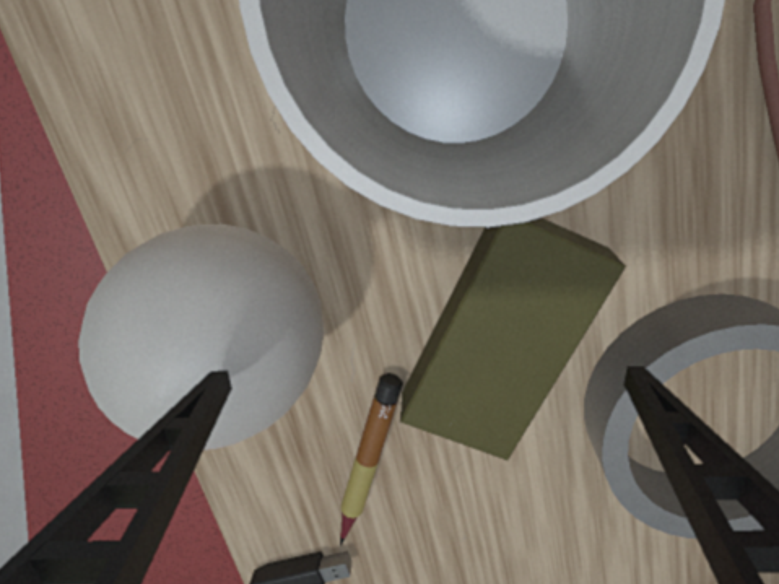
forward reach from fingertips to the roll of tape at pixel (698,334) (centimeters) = 4.0
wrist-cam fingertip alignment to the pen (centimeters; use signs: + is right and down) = -2.4, +7.8
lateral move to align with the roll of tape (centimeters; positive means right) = +9.1
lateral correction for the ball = left
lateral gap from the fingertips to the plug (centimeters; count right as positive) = -5.8
